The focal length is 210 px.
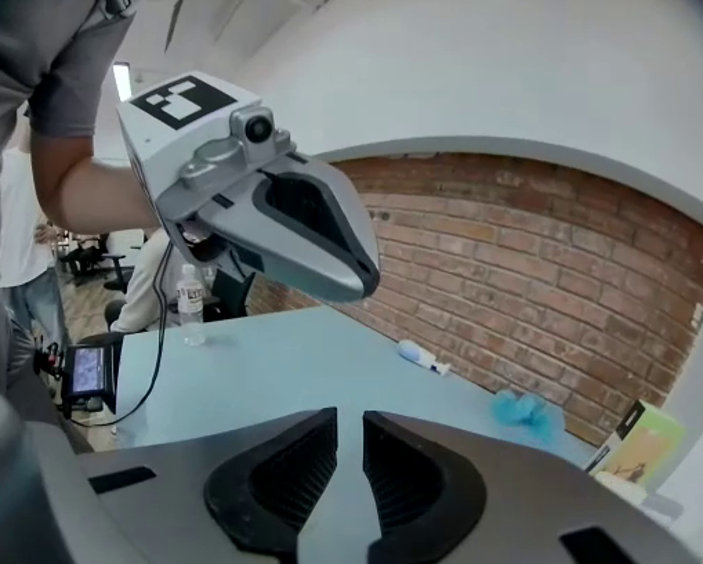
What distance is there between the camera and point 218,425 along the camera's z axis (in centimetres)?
26.6

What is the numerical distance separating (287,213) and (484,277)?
56.5 cm

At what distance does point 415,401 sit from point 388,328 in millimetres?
322

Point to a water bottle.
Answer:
(189, 296)

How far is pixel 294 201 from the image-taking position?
135mm

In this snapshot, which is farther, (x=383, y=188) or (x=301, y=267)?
(x=383, y=188)

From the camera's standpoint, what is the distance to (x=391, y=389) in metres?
0.46

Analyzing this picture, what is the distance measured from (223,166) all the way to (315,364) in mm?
485

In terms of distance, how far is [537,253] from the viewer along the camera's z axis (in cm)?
43.4

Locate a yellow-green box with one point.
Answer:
(641,443)

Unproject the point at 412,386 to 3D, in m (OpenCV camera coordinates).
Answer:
(0.157, 0.263, 0.480)

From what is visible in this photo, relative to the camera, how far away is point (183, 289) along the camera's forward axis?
1.351 feet

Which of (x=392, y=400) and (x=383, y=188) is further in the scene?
(x=383, y=188)

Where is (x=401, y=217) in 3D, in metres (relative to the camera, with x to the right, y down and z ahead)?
(0.169, -0.221, 0.700)

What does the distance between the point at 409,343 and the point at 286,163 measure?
0.60m

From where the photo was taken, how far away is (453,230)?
0.58m

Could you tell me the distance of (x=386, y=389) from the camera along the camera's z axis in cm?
45.6

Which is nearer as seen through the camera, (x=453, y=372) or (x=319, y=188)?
(x=319, y=188)

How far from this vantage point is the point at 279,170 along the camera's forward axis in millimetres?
126
